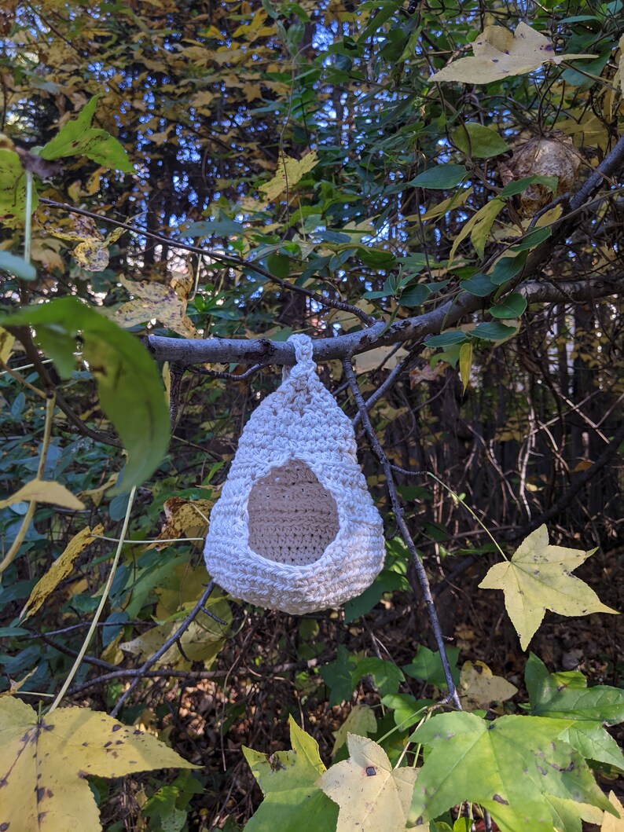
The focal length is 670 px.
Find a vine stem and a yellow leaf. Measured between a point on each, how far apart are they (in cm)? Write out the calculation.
Vine stem: at (402, 530), depth ≈ 47.3 cm
Yellow leaf: at (502, 56), depth ≈ 45.2 cm
Offset in the image plane ≈ 32.9 cm
Depth offset = 47.3 − 45.2 = 2.1 cm
Total distance = √(offset in the image plane² + depth offset²) = √(32.9² + 2.1²) = 33.0 cm
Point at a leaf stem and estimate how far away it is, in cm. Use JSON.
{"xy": [100, 606], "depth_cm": 42.8}
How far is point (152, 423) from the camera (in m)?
0.250
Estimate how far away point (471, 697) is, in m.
0.612
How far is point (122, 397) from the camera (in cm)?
25.1
